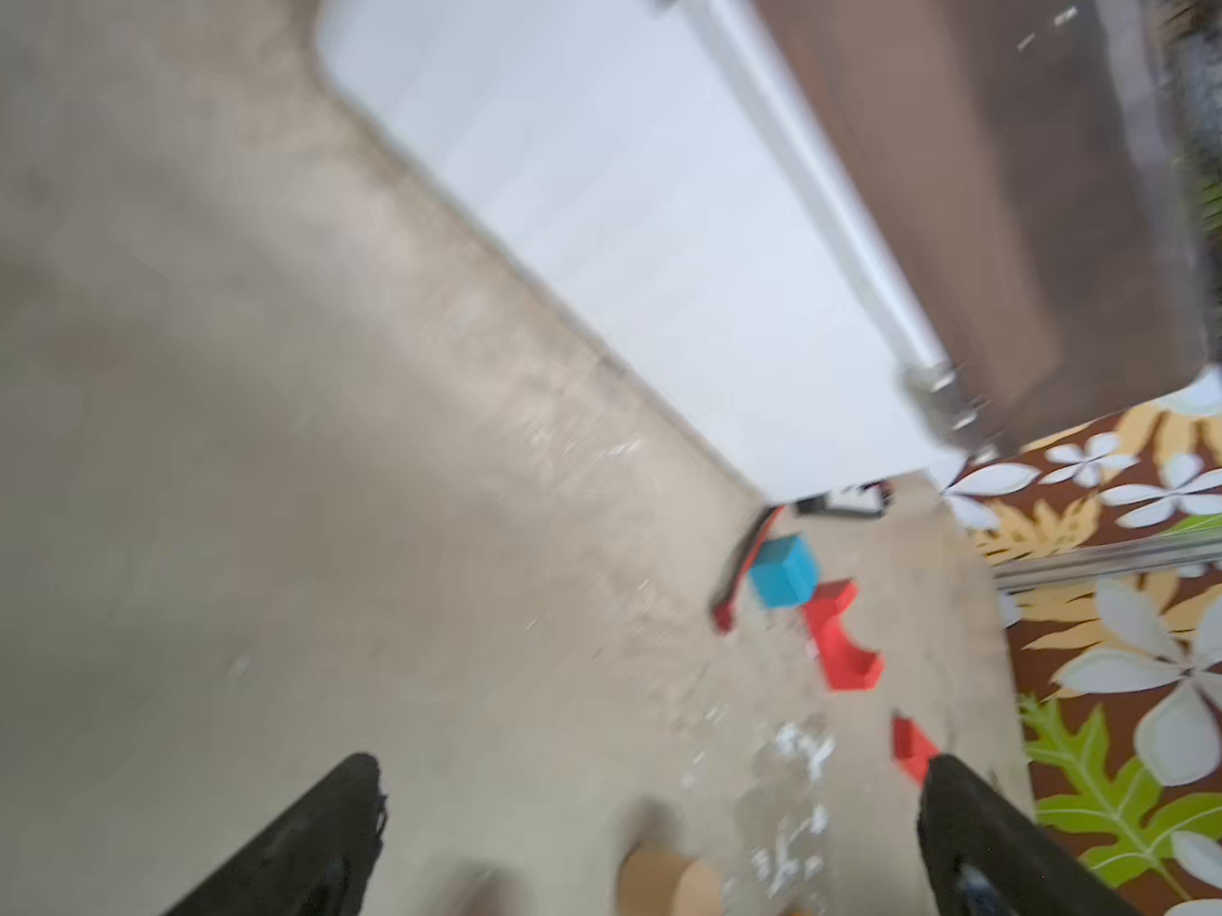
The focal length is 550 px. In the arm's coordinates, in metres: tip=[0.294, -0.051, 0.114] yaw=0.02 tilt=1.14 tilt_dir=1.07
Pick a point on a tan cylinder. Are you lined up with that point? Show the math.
Tan cylinder: pixel (668, 887)
Going straight down, the gripper lands at: (376, 783)
Offset right in the image ≈ 0.099 m
Offset up in the image ≈ -0.033 m
Image right, in the arm's axes = (cos(yaw), sin(yaw)) = (cos(0.02), sin(0.02)) = (1.000, 0.020)
Image up, in the arm's axes = (-sin(yaw), cos(yaw)) = (-0.020, 1.000)
Move = offset right × image right + offset up × image up = 0.099 × (1.000, 0.020) + (-0.033) × (-0.020, 1.000) = (0.100, -0.031) m
Target = tip + move = (0.294, -0.051) + (0.100, -0.031) = (0.394, -0.082) m
Length of the move = √(0.100² + (-0.031)²) = 0.105 m
Lined up (within 0.02 m)? 0.105 ≥ 0.02, so no
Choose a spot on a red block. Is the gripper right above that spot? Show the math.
Red block: pixel (853, 670)
Going straight down, the gripper lands at: (376, 783)
Offset right in the image ≈ 0.288 m
Offset up in the image ≈ 0.053 m
Image right, in the arm's axes = (cos(yaw), sin(yaw)) = (cos(0.02), sin(0.02)) = (1.000, 0.020)
Image up, in the arm's axes = (-sin(yaw), cos(yaw)) = (-0.020, 1.000)
Move = offset right × image right + offset up × image up = 0.288 × (1.000, 0.020) + 0.053 × (-0.020, 1.000) = (0.287, 0.059) m
Target = tip + move = (0.294, -0.051) + (0.287, 0.059) = (0.581, 0.008) m
Length of the move = √(0.287² + 0.059²) = 0.293 m
Lined up (within 0.02 m)? 0.293 ≥ 0.02, so no
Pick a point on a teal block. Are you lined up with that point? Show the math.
Teal block: pixel (782, 571)
Going straight down, the gripper lands at: (376, 783)
Offset right in the image ≈ 0.201 m
Offset up in the image ≈ 0.097 m
Image right, in the arm's axes = (cos(yaw), sin(yaw)) = (cos(0.02), sin(0.02)) = (1.000, 0.020)
Image up, in the arm's axes = (-sin(yaw), cos(yaw)) = (-0.020, 1.000)
Move = offset right × image right + offset up × image up = 0.201 × (1.000, 0.020) + 0.097 × (-0.020, 1.000) = (0.199, 0.101) m
Target = tip + move = (0.294, -0.051) + (0.199, 0.101) = (0.493, 0.050) m
Length of the move = √(0.199² + 0.101²) = 0.223 m
Lined up (within 0.02 m)? 0.223 ≥ 0.02, so no
